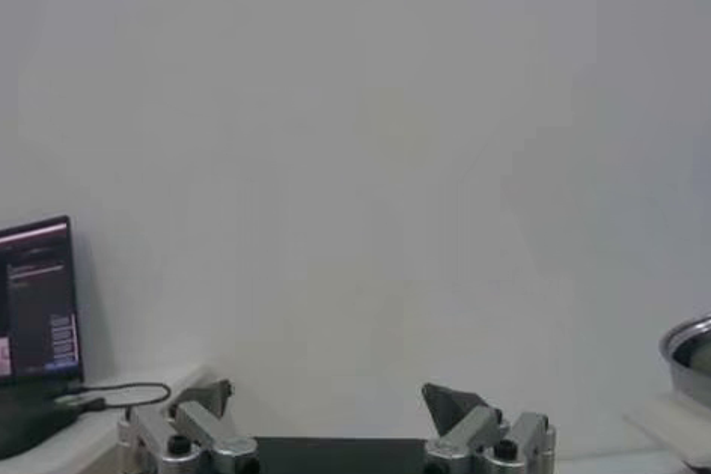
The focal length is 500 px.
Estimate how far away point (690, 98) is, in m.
0.599
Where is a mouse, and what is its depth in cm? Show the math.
Position in the image: (11, 432)
Endpoints: (22, 410), (31, 447)
Span in the image = √((31 − 22)² + (447 − 410)²) = 38 px
Real span ≈ 3.9 cm
Depth = focal length × real span / span in the image = 500 × 3.9 / 38 = 51.3 cm
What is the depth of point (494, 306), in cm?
65.6
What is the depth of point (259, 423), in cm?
72.8
